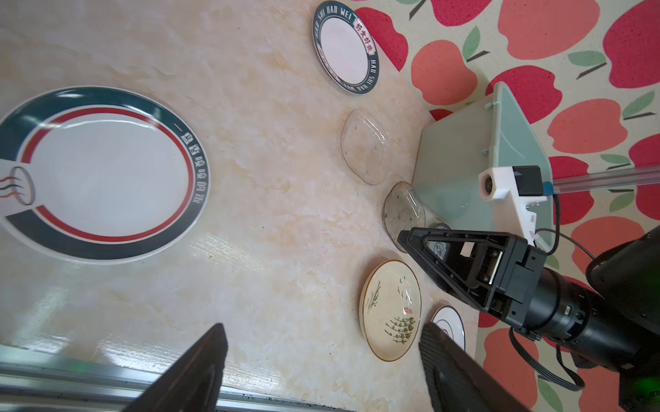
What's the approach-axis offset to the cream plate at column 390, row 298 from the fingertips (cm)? 28.9
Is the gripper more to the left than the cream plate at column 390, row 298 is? yes
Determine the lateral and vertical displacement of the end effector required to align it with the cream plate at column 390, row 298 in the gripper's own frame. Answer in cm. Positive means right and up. 14.4, -30.4
